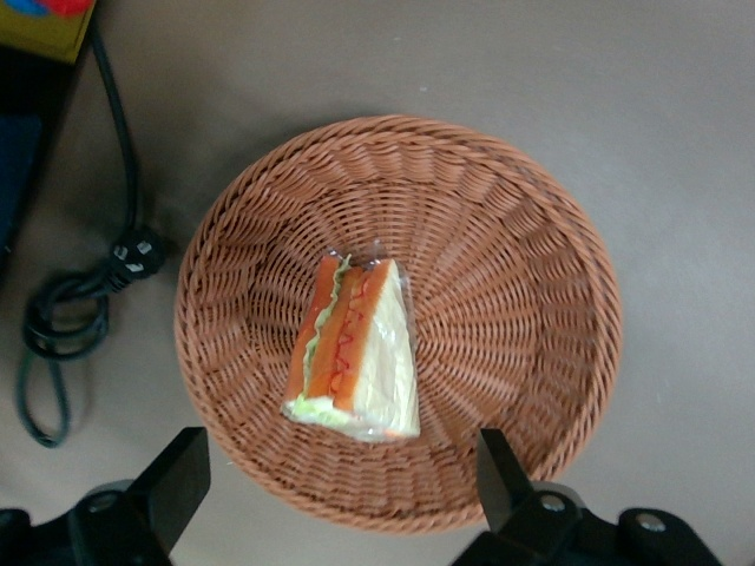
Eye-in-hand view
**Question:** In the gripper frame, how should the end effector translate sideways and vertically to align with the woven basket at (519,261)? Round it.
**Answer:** right: 11 centimeters / up: 4 centimeters

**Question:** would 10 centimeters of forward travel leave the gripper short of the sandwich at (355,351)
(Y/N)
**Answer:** N

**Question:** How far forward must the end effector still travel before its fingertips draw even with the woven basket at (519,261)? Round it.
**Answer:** approx. 17 centimeters

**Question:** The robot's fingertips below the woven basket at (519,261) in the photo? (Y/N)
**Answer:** Y

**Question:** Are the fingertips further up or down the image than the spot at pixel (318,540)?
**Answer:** up

